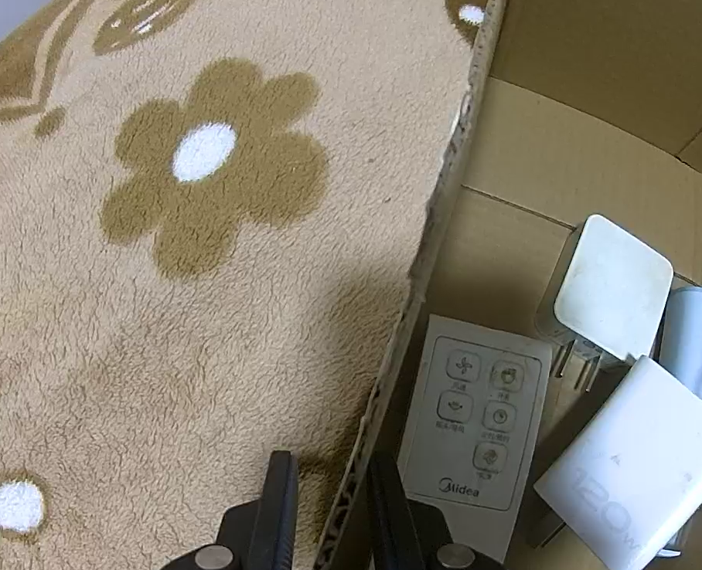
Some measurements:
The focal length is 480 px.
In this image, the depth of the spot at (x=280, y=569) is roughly 7.1 cm.
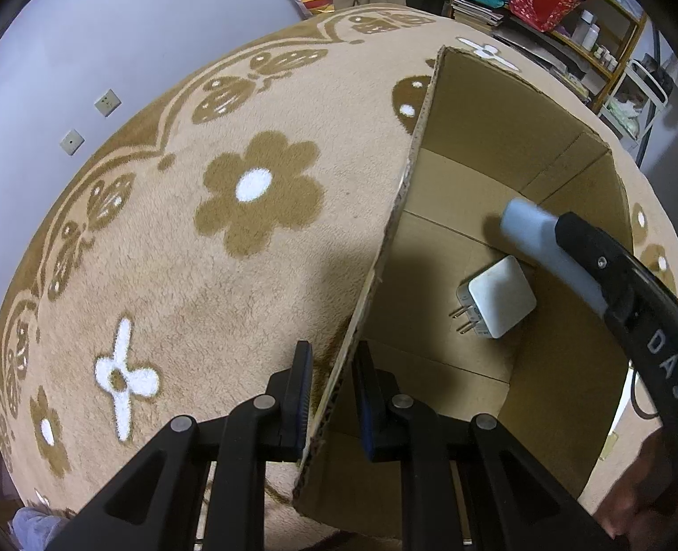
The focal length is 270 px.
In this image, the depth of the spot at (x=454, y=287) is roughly 18.8 cm.
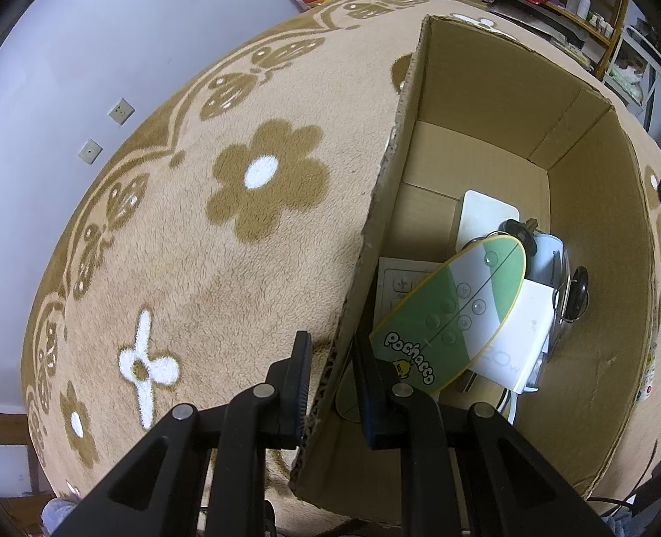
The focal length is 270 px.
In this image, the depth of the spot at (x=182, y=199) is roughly 22.6 cm.
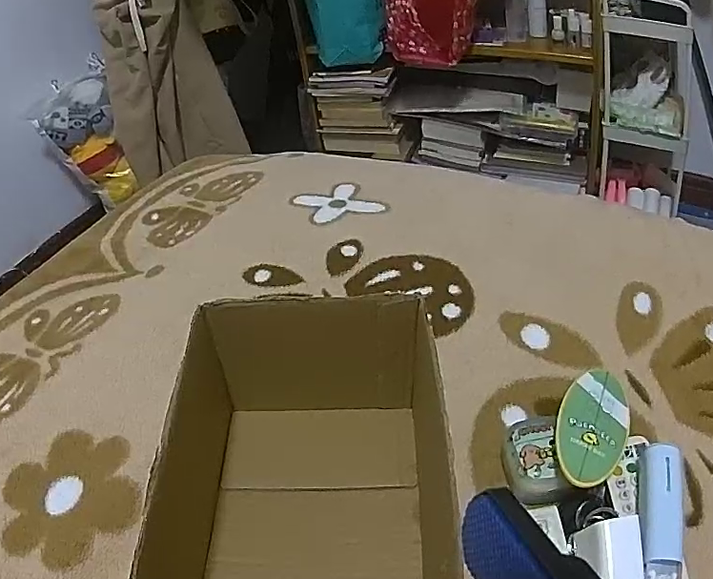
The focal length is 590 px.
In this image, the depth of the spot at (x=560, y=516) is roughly 34.3 cm.
